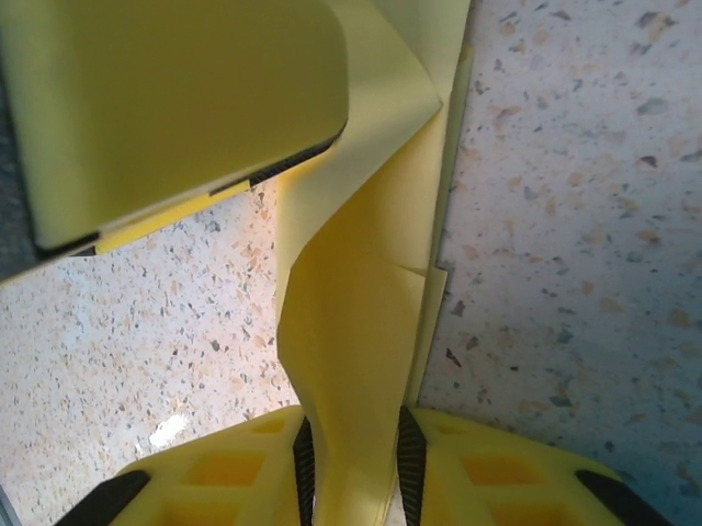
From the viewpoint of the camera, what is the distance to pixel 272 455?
67 millimetres

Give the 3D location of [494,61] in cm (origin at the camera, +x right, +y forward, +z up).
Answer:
(2.6, 8.0, 3.8)

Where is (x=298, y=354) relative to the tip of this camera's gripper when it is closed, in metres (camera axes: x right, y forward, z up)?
(-0.014, 0.008, 0.014)

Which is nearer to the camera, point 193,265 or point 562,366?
point 562,366

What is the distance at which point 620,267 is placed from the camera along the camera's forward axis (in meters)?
0.070

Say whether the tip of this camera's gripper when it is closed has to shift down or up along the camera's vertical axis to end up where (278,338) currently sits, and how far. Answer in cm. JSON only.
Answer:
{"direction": "up", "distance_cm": 1.8}

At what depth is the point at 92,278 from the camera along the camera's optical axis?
7.16 inches

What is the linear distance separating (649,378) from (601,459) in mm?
17

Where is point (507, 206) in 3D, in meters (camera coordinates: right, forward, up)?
(0.029, 0.080, 0.011)

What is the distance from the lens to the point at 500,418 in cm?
8.2

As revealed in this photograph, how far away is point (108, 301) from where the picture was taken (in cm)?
17.4

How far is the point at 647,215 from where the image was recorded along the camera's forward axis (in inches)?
2.64

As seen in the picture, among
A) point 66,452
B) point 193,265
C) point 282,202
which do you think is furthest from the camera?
point 66,452

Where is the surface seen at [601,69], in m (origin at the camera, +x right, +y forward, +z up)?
(0.041, 0.070, 0.033)

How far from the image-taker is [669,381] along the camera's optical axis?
0.066m

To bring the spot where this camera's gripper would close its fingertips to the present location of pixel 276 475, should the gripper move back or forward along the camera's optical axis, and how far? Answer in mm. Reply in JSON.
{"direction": "back", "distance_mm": 32}

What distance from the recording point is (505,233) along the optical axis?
8.0 cm

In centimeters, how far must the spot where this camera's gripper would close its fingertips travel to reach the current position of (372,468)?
1.3

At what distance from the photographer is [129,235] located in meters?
0.096

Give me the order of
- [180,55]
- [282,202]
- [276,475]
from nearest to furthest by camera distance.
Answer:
1. [180,55]
2. [276,475]
3. [282,202]

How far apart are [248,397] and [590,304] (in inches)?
3.72

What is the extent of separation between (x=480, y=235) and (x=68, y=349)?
0.202 meters

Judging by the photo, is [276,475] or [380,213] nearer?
[276,475]

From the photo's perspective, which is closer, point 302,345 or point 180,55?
point 180,55

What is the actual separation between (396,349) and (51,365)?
0.204m
